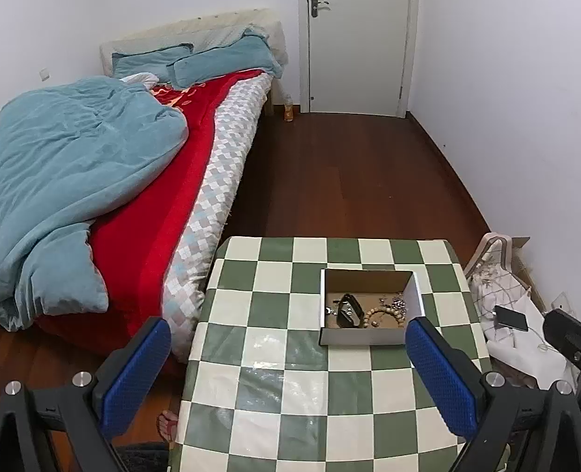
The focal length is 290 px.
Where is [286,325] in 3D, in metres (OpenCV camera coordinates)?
(-0.007, 0.170, 0.523)

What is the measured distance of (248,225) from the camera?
1.369 metres

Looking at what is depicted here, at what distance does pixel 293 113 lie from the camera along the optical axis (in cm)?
234.5

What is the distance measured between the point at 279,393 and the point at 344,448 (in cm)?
14.7

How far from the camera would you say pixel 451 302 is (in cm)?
53.7

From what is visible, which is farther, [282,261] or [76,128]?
[76,128]

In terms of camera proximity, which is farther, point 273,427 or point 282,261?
point 282,261

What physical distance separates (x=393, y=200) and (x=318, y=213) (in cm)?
44.1

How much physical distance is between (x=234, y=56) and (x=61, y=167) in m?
1.545

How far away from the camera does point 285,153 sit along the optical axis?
1.849 m

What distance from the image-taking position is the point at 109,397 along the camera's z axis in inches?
2.43

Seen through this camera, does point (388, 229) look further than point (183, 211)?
Yes

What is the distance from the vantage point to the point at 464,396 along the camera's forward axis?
6.4 cm

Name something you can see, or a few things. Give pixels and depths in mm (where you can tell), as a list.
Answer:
- shut white door [356, 11]: 1662 mm
- wooden bead bracelet [384, 317]
- small open cardboard box [368, 335]: 457 mm
- green-and-white checked table [307, 421]: 394 mm
- black band [349, 308]

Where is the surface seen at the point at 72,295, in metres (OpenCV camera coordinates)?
(-0.445, 0.122, 0.451)

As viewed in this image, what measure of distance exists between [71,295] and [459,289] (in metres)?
0.836

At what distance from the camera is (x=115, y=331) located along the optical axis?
0.583 m

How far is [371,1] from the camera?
1.578 metres
